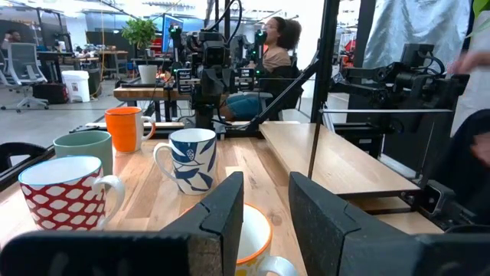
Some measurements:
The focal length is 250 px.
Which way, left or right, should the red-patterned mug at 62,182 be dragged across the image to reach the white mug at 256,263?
right
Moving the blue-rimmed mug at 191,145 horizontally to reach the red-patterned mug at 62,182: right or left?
left
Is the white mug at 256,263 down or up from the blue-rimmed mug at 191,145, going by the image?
down
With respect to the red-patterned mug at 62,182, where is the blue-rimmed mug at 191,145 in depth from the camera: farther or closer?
farther
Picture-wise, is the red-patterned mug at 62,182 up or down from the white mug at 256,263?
up
